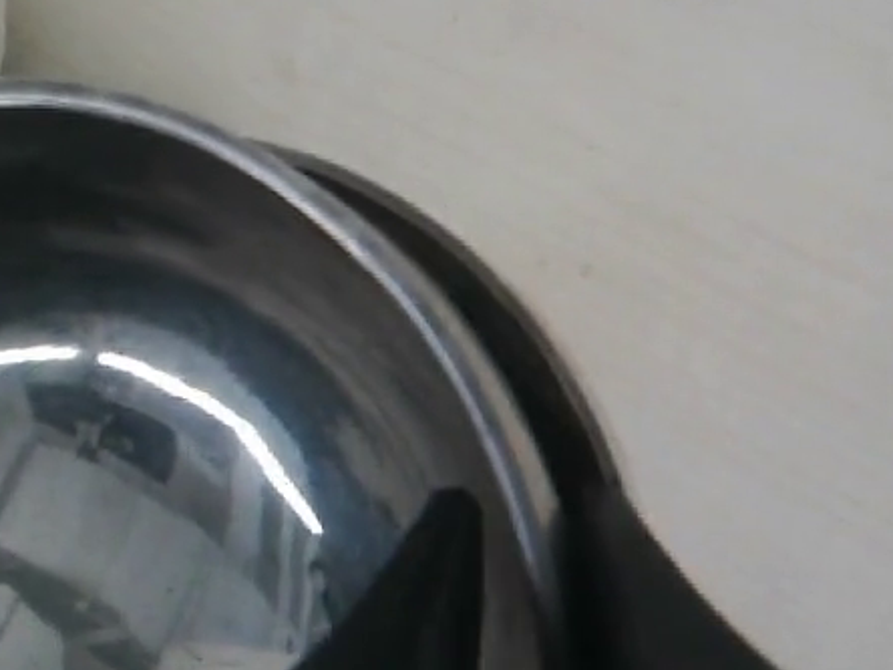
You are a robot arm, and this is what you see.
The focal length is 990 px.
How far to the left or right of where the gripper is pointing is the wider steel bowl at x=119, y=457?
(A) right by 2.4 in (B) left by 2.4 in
(B)
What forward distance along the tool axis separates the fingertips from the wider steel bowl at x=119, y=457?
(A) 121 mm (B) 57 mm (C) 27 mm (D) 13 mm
(C)
